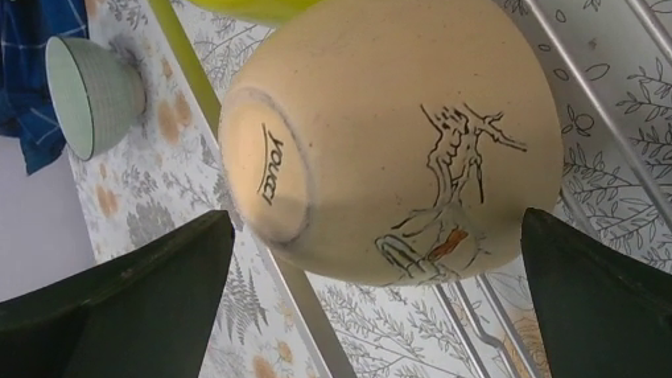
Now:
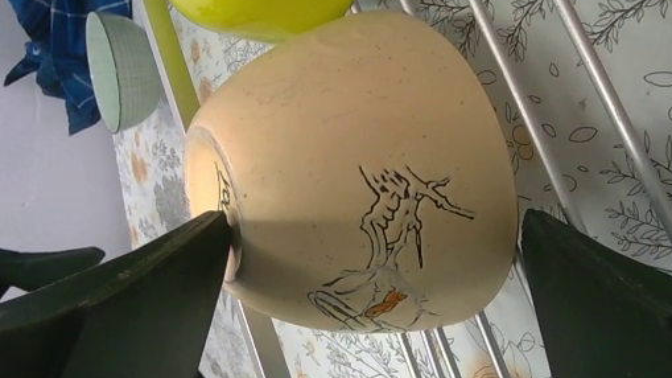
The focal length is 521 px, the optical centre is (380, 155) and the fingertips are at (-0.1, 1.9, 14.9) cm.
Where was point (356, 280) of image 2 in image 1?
[423, 220]
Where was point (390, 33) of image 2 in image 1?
out of view
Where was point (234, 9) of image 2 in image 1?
out of view
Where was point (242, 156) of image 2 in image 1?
[302, 107]
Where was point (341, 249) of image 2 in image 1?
[409, 188]
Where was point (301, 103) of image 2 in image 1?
[354, 51]
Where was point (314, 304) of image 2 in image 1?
[381, 251]
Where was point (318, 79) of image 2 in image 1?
[366, 29]
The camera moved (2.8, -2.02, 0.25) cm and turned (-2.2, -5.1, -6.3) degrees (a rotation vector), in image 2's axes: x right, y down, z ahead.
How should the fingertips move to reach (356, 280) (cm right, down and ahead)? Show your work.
Same point in image 1: (423, 220)
Lens distortion: small
Without the rotation = (423, 220) rotated by (2.2, 5.1, 6.3) degrees = (463, 207)
Parallax in x = 463 - 356 = 107 px
Pixels from centre = 463 - 380 = 83 px
Depth = (focal length · move right - pixels from centre · move ahead) / parallax = (521 · 2.8 - 83 · 0.25) / 107 = (1458.8 - 20.75) / 107 = 1438.05 / 107 = 13.4 cm
Right of the camera = (x - centre x) · depth / focal length = (356 - 380) · 13.4 / 521 = -0.6 cm
Down from the camera = (y - centre y) · depth / focal length = (280 - 155) · 13.4 / 521 = 3.2 cm
From the fingertips = (right, down, depth) - fingertips = (-0.6, 3.2, 13.4) - (-0.1, 1.9, 14.9) = (-0.5, 1.3, -1.5) cm
Between the fingers? yes
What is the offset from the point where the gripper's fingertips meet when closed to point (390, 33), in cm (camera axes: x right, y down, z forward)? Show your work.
Same point in image 1: out of view, so can't triangulate
Depth ≈ 14.6 cm
Right of the camera = (x - centre x) · depth / focal length = (390 - 380) · 14.6 / 521 = 0.3 cm
Down from the camera = (y - centre y) · depth / focal length = (33 - 155) · 14.6 / 521 = -3.4 cm
From the fingertips = (right, down, depth) - fingertips = (0.3, -3.4, 14.6) - (-0.1, 1.9, 14.9) = (0.4, -5.3, -0.3) cm
Between the fingers? no
